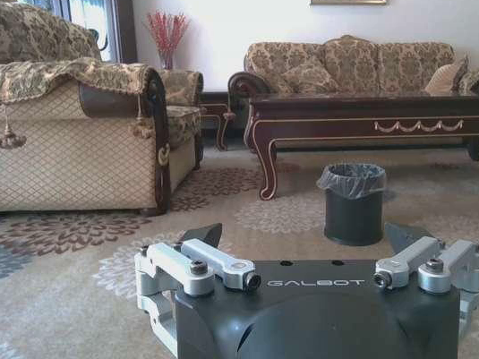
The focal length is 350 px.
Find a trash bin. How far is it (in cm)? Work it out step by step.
Pixel: (353, 186)
Edges: (326, 205), (381, 205)
Apparent size = 381 − 326 = 55 px
Actual size ≈ 20.1 cm
Depth = focal length × actual size ÷ apparent size = 350 × 20.1 ÷ 55 = 127.9 cm
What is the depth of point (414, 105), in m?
1.727
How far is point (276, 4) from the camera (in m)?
3.572
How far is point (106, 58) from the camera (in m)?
3.156
